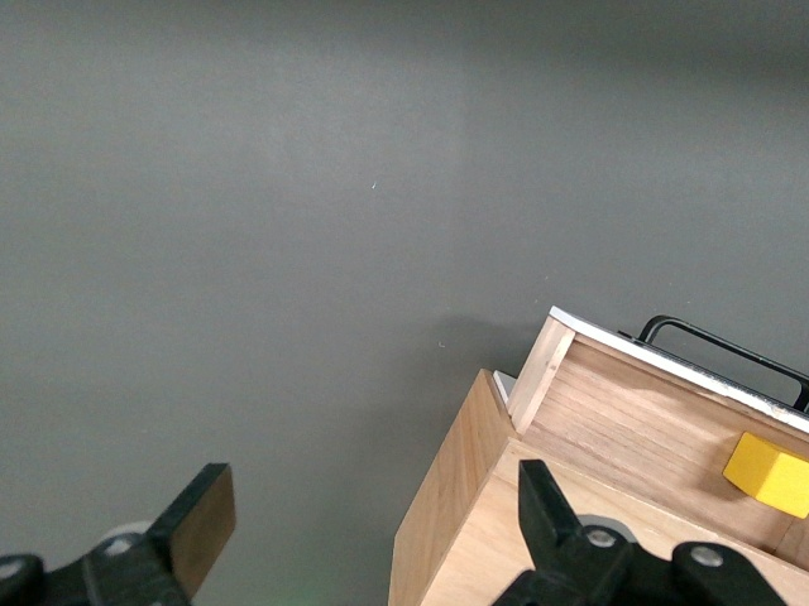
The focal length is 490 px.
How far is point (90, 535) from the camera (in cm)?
66.0
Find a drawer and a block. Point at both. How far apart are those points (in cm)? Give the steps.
Drawer: pixel (656, 405), depth ≈ 47.0 cm
Block: pixel (770, 474), depth ≈ 42.9 cm
Gap in the image plane ≈ 9.6 cm
Depth gap = 47.0 − 42.9 = 4.1 cm
Straight-line distance = √(gap in the image plane² + depth gap²) = √(9.6² + 4.1²) = 10.4 cm
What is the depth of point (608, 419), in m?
0.473
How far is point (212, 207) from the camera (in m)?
0.580
